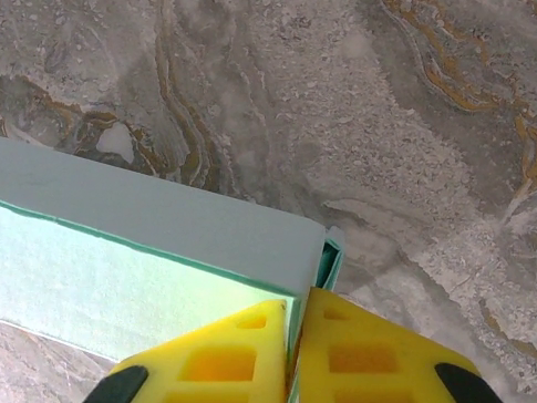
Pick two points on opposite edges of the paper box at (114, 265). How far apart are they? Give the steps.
True size ≈ 4.8 cm
Edge pixels: (91, 351), (139, 174)
Apparent size = sqrt((139 - 91)^2 + (351 - 174)^2) = 183 px
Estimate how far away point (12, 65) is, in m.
0.23
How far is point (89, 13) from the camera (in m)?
0.22
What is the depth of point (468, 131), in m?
0.19
